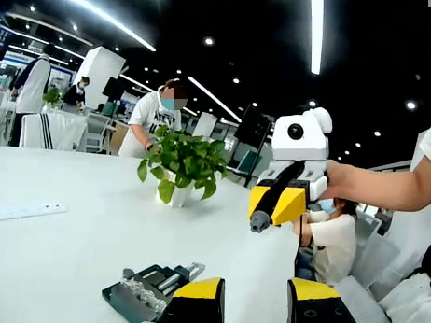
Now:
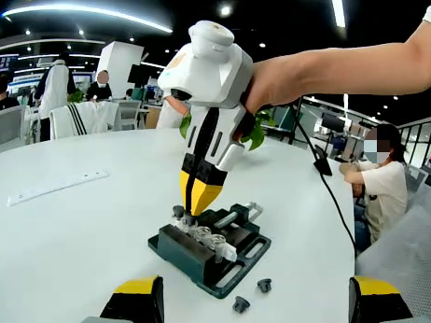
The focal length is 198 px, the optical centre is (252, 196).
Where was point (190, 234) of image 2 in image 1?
[138, 296]
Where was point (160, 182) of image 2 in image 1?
[114, 227]
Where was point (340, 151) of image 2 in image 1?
hidden
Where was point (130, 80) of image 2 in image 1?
[104, 93]
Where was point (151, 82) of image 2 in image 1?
[125, 97]
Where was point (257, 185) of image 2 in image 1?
[203, 238]
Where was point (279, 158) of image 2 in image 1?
[230, 204]
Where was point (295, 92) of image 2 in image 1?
moved
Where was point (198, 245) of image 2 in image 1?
[144, 307]
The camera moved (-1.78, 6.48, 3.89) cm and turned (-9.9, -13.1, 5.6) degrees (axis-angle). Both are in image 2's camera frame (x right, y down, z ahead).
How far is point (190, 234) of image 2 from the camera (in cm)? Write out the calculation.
In image 1: (138, 296)
Lens distortion: too large to triangulate
Estimated depth ~ 23.5 cm
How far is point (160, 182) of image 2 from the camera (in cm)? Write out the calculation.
In image 1: (114, 227)
Lens distortion: too large to triangulate
Estimated depth ~ 45.2 cm
